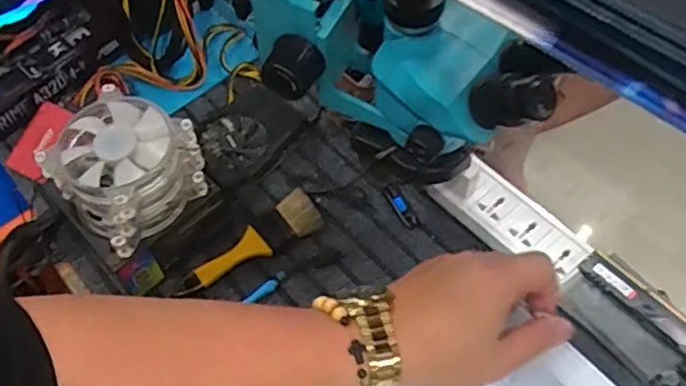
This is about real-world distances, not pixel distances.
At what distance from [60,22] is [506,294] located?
729 millimetres

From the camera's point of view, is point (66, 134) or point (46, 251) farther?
point (46, 251)

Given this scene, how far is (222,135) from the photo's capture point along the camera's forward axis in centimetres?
82.2

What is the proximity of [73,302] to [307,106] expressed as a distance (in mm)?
553

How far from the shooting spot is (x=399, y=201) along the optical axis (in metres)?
0.801

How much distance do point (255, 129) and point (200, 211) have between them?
15.9cm

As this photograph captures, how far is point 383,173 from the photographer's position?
823 mm

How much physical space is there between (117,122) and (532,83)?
0.426 m

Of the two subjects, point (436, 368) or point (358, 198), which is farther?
point (358, 198)

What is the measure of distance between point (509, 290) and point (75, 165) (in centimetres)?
46.2

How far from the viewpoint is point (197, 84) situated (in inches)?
35.80

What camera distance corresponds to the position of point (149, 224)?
0.676 metres

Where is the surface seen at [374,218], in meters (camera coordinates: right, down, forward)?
(0.037, 0.031, 0.795)

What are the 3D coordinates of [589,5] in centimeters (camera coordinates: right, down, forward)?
(7.9, -6.0, 21.3)

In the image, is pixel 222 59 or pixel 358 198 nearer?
pixel 358 198

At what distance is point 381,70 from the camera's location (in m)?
0.566

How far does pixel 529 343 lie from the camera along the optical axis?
45.7cm

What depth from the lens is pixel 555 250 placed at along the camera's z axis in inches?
29.39

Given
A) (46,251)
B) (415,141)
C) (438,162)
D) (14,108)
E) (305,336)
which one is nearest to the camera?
(305,336)

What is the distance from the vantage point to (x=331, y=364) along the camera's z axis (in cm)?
40.8

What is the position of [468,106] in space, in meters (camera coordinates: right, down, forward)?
(0.101, -0.071, 0.538)

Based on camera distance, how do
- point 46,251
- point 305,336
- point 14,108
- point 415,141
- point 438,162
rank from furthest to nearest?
point 14,108 > point 46,251 > point 438,162 > point 415,141 > point 305,336

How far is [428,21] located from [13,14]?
59.5 centimetres
